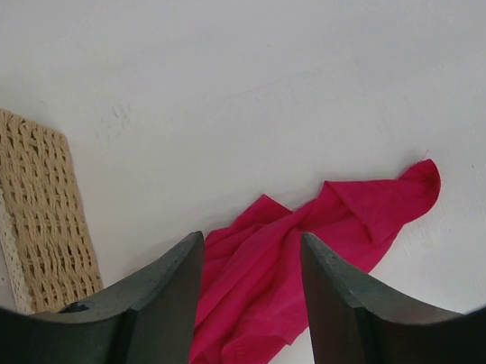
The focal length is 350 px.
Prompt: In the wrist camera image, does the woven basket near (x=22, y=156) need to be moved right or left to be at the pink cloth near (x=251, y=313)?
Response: Right.

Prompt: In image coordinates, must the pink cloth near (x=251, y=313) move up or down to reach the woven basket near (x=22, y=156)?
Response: Up.

